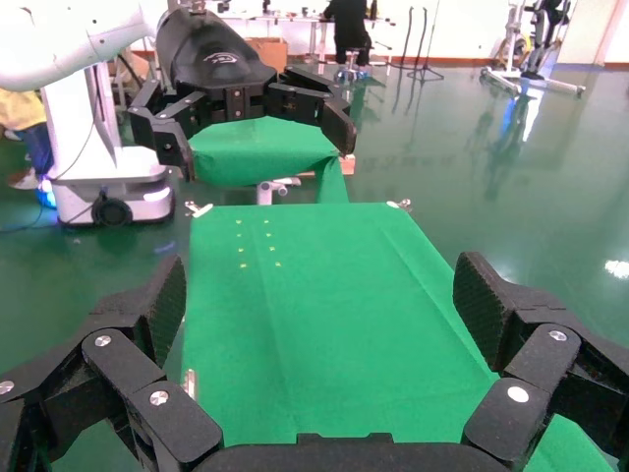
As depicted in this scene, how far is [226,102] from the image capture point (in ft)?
0.951

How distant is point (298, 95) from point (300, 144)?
1309mm

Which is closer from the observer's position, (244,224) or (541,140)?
(244,224)

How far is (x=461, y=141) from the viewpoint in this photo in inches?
125.48

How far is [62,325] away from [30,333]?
3.85 inches

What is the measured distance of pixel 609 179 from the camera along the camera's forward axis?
2709 millimetres

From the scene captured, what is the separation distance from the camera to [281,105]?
0.996 feet

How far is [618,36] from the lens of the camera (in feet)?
17.075

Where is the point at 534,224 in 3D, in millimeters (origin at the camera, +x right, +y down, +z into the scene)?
(1119, -57, 2239)

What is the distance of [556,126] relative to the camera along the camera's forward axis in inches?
137.06

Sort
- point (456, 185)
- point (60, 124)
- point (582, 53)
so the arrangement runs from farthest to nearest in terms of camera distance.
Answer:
point (582, 53), point (456, 185), point (60, 124)

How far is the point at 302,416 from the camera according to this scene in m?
0.612

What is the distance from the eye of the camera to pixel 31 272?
5.458 feet

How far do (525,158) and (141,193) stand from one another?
8.009 ft

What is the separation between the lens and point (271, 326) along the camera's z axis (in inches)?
29.93

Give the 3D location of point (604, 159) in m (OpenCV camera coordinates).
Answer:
(1.942, -0.511, 2.955)

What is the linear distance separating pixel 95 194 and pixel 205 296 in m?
1.367

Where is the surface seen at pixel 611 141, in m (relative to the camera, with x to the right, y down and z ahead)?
(2.171, -0.694, 3.230)

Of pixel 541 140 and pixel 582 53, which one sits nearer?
pixel 541 140

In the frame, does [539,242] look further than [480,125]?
No

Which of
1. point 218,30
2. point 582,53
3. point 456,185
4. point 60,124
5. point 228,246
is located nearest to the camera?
point 218,30

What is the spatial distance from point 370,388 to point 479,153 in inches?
105.00

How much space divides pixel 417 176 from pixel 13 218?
2218 millimetres
